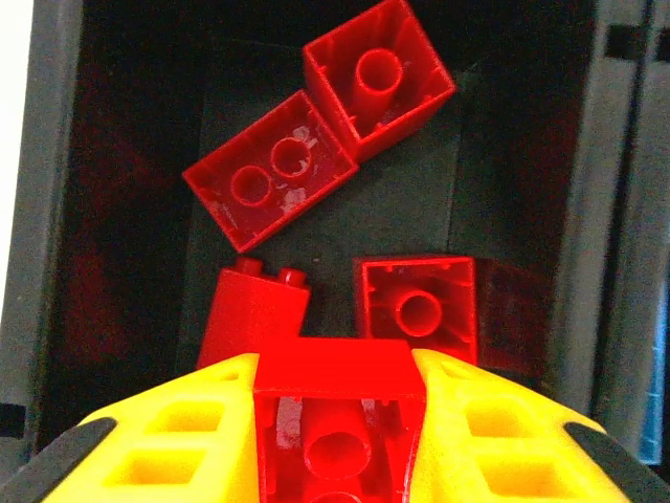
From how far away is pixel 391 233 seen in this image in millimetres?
156

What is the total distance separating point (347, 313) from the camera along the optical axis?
15.7cm

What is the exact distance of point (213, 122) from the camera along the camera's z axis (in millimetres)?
153

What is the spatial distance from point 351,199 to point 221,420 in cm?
10.5

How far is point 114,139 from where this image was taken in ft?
0.308

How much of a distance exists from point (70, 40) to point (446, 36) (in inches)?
4.22

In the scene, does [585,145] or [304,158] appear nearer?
[585,145]

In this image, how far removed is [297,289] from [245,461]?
0.254ft

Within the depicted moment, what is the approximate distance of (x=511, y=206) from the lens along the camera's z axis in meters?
0.109

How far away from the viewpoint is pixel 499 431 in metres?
0.072

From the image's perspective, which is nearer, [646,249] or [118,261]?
[646,249]

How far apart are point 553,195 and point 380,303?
2.14 inches

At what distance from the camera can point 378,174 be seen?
0.156 m

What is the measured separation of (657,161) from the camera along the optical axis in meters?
0.082

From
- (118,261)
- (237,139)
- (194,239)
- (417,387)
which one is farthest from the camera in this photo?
(194,239)

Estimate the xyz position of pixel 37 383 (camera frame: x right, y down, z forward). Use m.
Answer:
(-0.059, 0.027, 0.081)

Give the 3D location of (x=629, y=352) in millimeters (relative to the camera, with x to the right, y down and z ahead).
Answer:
(61, 21, 83)

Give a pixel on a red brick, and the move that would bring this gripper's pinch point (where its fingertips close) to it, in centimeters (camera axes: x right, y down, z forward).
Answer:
[337, 403], offset (0.0, 0.0, -1.6)
